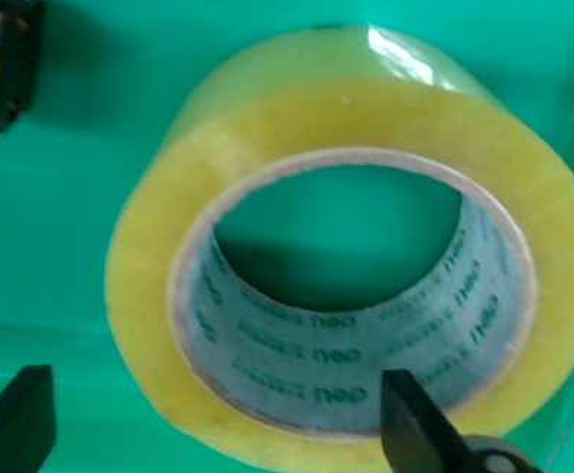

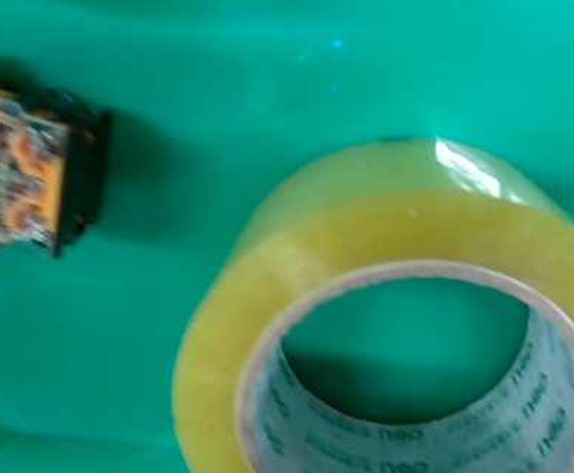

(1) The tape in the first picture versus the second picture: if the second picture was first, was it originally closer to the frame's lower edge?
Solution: Yes.
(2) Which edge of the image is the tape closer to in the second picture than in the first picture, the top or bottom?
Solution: Bottom.
